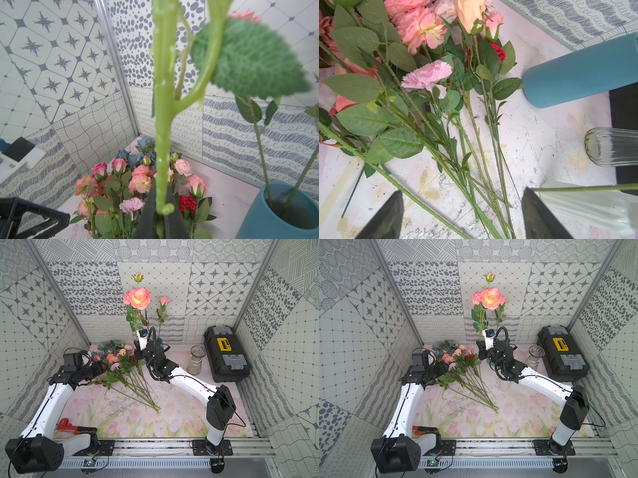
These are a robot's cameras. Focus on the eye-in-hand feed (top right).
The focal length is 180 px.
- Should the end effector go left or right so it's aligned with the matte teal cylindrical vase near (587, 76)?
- right
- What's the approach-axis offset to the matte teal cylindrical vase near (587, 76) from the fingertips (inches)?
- 9.6 inches
